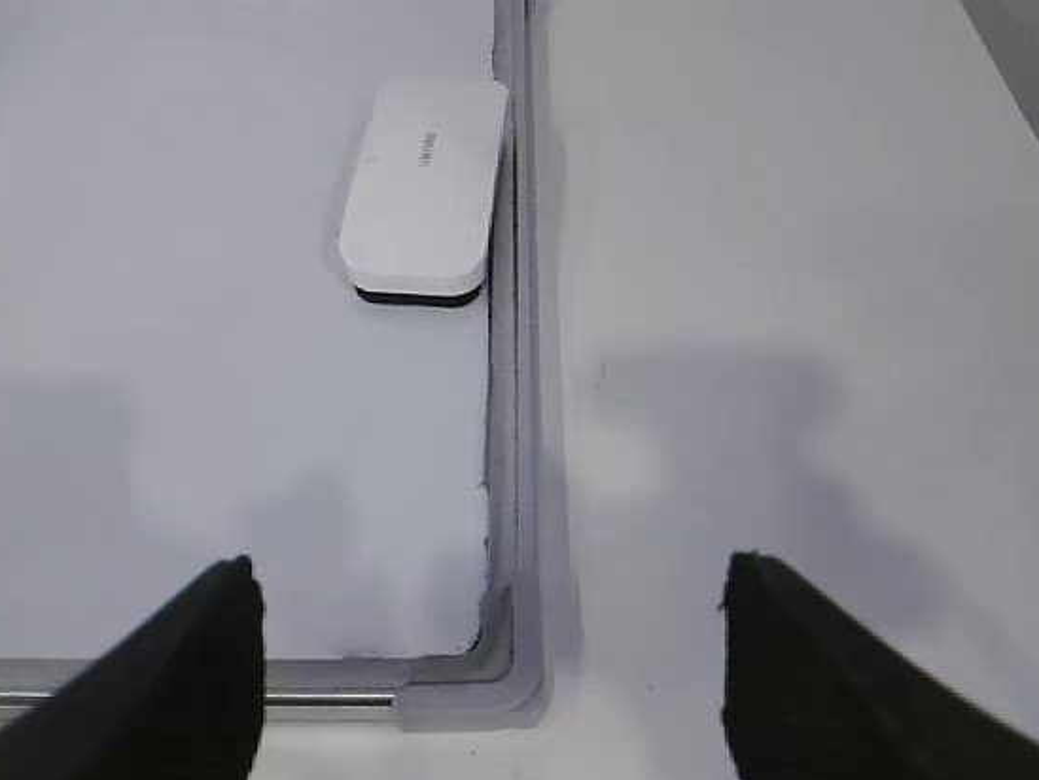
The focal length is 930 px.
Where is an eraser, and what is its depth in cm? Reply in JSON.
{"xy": [430, 178], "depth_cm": 40.3}
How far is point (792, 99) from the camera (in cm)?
46.8
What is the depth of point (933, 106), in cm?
46.4
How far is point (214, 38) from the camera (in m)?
0.50
